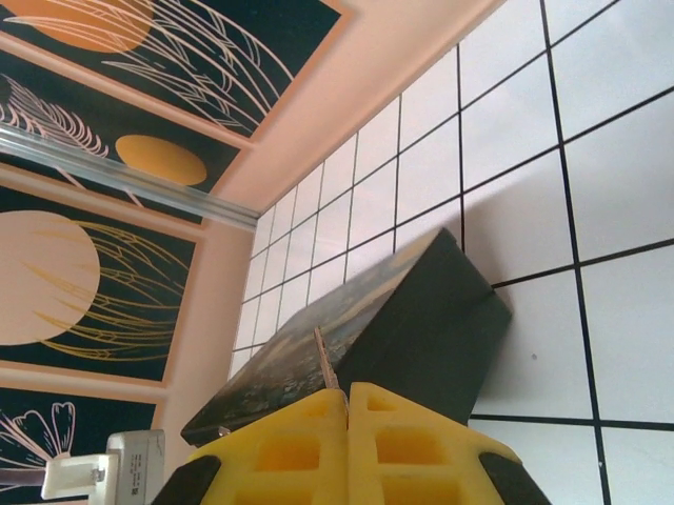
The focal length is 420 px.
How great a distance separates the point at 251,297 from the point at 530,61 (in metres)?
0.642

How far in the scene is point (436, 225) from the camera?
41.5 cm

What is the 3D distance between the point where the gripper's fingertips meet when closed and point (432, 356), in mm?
171

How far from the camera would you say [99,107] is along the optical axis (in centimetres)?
70.7

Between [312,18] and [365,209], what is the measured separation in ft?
0.805

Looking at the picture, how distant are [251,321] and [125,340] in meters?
0.254

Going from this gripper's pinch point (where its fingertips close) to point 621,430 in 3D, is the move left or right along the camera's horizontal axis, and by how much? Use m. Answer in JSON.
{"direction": "right", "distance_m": 0.158}

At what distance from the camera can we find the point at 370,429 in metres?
0.071

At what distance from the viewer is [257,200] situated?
0.948m

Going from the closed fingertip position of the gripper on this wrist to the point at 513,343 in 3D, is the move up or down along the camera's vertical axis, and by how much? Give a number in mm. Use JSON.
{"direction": "down", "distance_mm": 30}

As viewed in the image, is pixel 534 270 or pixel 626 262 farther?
pixel 534 270

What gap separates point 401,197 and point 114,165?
26.36 inches

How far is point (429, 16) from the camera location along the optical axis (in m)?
0.483

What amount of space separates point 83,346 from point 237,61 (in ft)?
1.937

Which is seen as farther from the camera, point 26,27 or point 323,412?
point 26,27

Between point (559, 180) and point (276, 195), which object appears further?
point (276, 195)

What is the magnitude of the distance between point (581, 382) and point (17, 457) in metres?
0.846

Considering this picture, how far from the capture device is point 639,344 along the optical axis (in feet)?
0.775

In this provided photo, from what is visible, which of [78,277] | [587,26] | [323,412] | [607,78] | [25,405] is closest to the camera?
[323,412]

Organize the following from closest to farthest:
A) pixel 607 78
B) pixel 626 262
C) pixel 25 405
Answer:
pixel 626 262 < pixel 607 78 < pixel 25 405

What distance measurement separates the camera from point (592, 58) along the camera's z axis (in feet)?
1.031

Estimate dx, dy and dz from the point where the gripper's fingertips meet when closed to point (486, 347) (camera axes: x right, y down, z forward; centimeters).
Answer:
(10.2, 2.9, 19.6)

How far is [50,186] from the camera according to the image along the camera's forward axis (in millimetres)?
815

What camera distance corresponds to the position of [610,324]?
9.92 inches

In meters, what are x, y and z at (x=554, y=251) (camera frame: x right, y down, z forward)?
(0.157, -0.004, 0.298)

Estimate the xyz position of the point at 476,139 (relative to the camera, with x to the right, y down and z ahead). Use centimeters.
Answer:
(13.5, -11.4, 40.1)

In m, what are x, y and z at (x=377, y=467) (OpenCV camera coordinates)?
(0.006, 0.031, 0.060)
